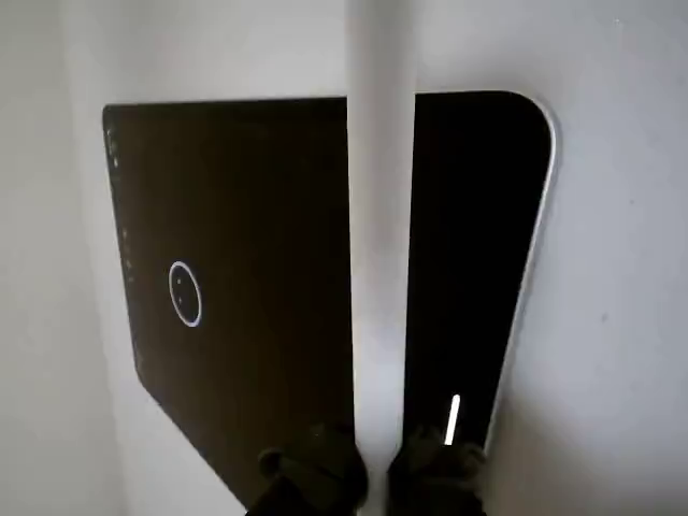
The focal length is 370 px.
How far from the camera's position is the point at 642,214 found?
0.064 metres

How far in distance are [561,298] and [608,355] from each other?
1.3 cm

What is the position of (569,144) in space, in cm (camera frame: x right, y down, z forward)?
(4.8, -2.6, 7.0)

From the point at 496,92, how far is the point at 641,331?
53 millimetres

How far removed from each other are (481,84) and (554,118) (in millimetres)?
17

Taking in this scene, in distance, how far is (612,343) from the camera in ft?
0.235

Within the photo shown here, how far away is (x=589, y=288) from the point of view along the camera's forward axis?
72 mm

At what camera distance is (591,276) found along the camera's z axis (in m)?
0.072

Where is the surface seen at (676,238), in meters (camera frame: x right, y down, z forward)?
(0.061, -0.007, 0.062)

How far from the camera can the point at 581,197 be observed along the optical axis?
0.071 meters

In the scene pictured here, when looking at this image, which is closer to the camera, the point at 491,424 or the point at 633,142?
the point at 633,142

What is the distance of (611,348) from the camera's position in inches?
2.83

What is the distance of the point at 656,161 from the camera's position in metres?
0.061

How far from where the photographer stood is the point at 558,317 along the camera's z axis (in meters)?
0.077
